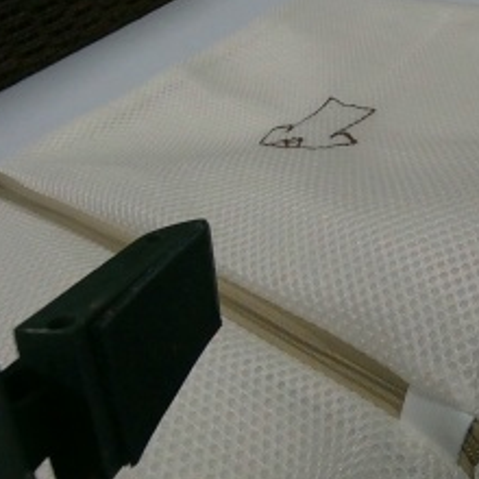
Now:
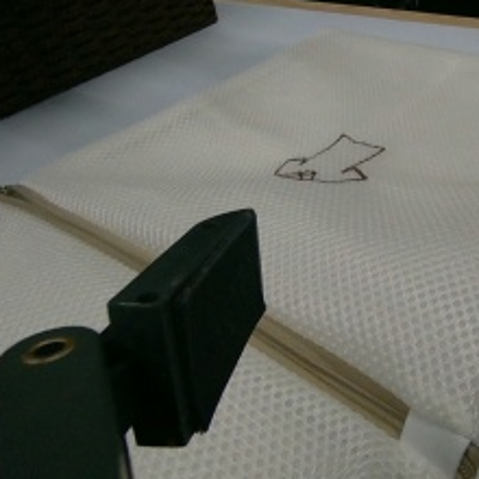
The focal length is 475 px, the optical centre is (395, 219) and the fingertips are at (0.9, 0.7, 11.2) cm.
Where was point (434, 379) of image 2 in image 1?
[433, 353]
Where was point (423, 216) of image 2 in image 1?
[417, 179]
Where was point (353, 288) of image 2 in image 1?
[344, 259]
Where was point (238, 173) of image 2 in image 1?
[222, 144]
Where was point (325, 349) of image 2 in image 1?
[317, 326]
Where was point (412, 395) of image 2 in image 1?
[410, 370]
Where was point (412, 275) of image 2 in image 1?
[406, 242]
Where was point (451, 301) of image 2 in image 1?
[448, 268]
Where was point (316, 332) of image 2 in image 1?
[306, 308]
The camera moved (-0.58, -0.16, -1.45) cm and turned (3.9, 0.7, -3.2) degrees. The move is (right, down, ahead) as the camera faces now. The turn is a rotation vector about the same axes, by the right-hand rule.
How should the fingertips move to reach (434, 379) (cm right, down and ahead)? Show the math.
Same point in image 1: (433, 353)
Lens distortion: small
With the camera's turn undone = (433, 353) rotated by (-3.9, -0.7, 3.2) degrees = (419, 390)
Shift in x = 419 - 434 = -15 px
Pixels from centre = 419 - 395 = 24 px
Depth = (focal length * move right - pixels from centre * move ahead) / shift = (475 * (-0.58) - 24 * (-1.45)) / (-15) = (-275.5 - (-34.8)) / (-15) = -240.7 / (-15) = 16.0 cm
Right of the camera = (x - centre x) * depth / focal length = (434 - 395) * 16.0 / 475 = 1.3 cm
Down from the camera = (y - centre y) * depth / focal length = (379 - 219) * 16.0 / 475 = 5.4 cm
Offset = (right, down, depth) - fingertips = (1.3, 5.4, 16.0) - (0.9, 0.7, 11.2) = (0.4, 4.7, 4.8) cm
If I closed now, would that point be between the fingertips? no
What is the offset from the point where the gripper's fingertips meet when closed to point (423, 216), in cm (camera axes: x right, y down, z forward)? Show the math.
Same point in image 1: (417, 179)
Lens distortion: small
With the camera's turn undone = (417, 179) rotated by (-3.9, -0.7, 3.2) degrees = (412, 213)
Shift in x = 412 - 423 = -11 px
Pixels from centre = 412 - 395 = 17 px
Depth = (focal length * move right - pixels from centre * move ahead) / shift = (475 * (-0.58) - 17 * (-1.45)) / (-11) = (-275.5 - (-24.65)) / (-11) = -250.85 / (-11) = 22.8 cm
Right of the camera = (x - centre x) * depth / focal length = (423 - 395) * 22.8 / 475 = 1.3 cm
Down from the camera = (y - centre y) * depth / focal length = (216 - 219) * 22.8 / 475 = -0.1 cm
Offset = (right, down, depth) - fingertips = (1.3, -0.1, 22.8) - (0.9, 0.7, 11.2) = (0.4, -0.8, 11.6) cm
If I closed now, would that point be between the fingertips? no
